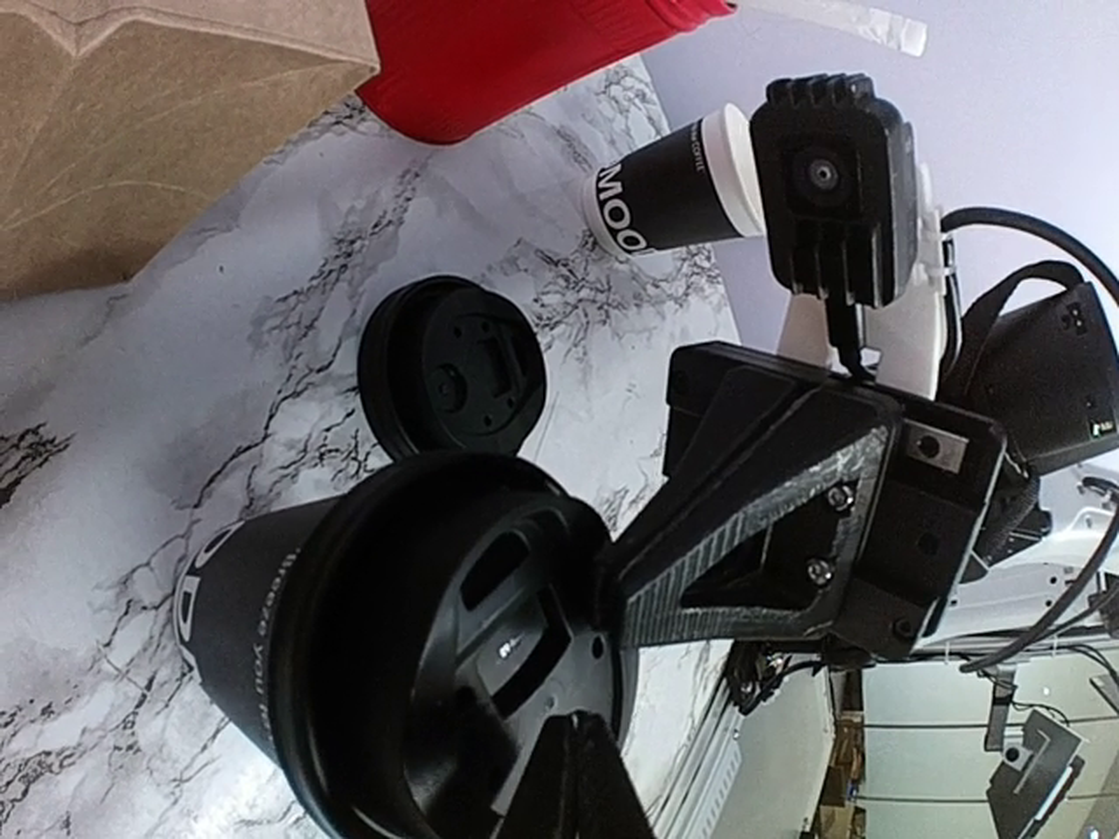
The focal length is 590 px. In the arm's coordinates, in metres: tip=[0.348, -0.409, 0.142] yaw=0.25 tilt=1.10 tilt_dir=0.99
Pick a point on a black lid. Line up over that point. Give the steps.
Black lid: at (448, 359)
Spot straight below the gripper: (249, 644)
Offset right in the picture ≈ 0.065 m
Offset up in the picture ≈ 0.107 m
Picture right, in the arm's axes = (cos(yaw), sin(yaw)) = (cos(0.25), sin(0.25)) = (0.969, 0.247)
Picture up, in the arm's axes = (-sin(yaw), cos(yaw)) = (-0.247, 0.969)
Move = offset right × picture right + offset up × picture up = 0.065 × (0.969, 0.247) + 0.107 × (-0.247, 0.969) = (0.037, 0.120) m
Goal = tip + move = (0.348, -0.409) + (0.037, 0.120) = (0.385, -0.289) m
Distance to move = √(0.037² + 0.120²) = 0.126 m
Lined up already (within 0.02 m)? 0.126 ≥ 0.02, so no
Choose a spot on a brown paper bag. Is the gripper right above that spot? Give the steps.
Brown paper bag: at (142, 104)
Spot straight below the gripper: (249, 644)
Offset right in the picture ≈ -0.078 m
Offset up in the picture ≈ 0.096 m
Picture right, in the arm's axes = (cos(yaw), sin(yaw)) = (cos(0.25), sin(0.25)) = (0.969, 0.247)
Picture up, in the arm's axes = (-sin(yaw), cos(yaw)) = (-0.247, 0.969)
Move = offset right × picture right + offset up × picture up = -0.078 × (0.969, 0.247) + 0.096 × (-0.247, 0.969) = (-0.099, 0.074) m
Goal = tip + move = (0.348, -0.409) + (-0.099, 0.074) = (0.249, -0.335) m
Distance to move = √((-0.099)² + 0.074²) = 0.124 m
Lined up (within 0.02 m)? 0.124 ≥ 0.02, so no
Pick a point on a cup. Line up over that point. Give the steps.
Cup: at (682, 191)
Spot straight below the gripper: (249, 644)
Offset right in the picture ≈ 0.193 m
Offset up in the picture ≈ 0.239 m
Picture right, in the arm's axes = (cos(yaw), sin(yaw)) = (cos(0.25), sin(0.25)) = (0.969, 0.247)
Picture up, in the arm's axes = (-sin(yaw), cos(yaw)) = (-0.247, 0.969)
Move = offset right × picture right + offset up × picture up = 0.193 × (0.969, 0.247) + 0.239 × (-0.247, 0.969) = (0.128, 0.279) m
Goal = tip + move = (0.348, -0.409) + (0.128, 0.279) = (0.476, -0.130) m
Distance to move = √(0.128² + 0.279²) = 0.307 m
Lined up already (within 0.02 m)? 0.307 ≥ 0.02, so no
